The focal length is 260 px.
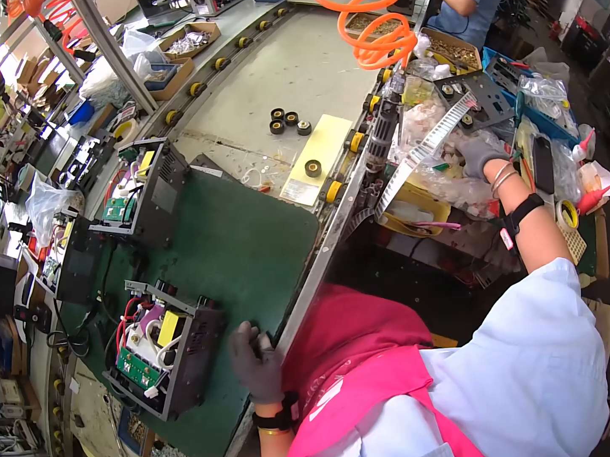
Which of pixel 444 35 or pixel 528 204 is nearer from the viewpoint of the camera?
pixel 528 204

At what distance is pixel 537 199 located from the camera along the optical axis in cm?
26.9

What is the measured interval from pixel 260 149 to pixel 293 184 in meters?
0.15

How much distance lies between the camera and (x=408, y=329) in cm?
46.6

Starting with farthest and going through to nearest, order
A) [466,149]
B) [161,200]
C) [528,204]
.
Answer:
1. [161,200]
2. [466,149]
3. [528,204]

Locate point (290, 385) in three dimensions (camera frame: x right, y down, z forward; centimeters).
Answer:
(-3.3, 31.2, 44.7)

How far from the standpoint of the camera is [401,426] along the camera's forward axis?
0.596 feet

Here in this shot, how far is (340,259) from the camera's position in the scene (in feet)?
3.71

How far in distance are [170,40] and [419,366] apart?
1294mm

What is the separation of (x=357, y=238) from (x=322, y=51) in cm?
75.1

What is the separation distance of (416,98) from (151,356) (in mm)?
737

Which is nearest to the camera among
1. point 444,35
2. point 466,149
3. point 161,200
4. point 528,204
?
point 528,204

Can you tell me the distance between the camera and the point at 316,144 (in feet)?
2.06

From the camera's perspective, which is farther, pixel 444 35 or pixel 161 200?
pixel 444 35

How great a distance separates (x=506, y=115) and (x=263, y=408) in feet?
2.64

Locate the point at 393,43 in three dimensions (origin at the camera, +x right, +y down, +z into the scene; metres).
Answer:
(0.097, -0.208, 0.225)

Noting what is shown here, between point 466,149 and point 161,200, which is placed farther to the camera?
point 161,200

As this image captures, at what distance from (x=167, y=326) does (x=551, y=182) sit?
0.86 m

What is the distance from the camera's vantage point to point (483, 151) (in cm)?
35.9

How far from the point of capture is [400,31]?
24.6 centimetres

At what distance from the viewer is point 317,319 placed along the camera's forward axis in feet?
1.73

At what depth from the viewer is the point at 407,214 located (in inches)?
23.90

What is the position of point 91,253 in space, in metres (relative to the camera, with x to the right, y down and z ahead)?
(-0.506, 0.062, 0.457)
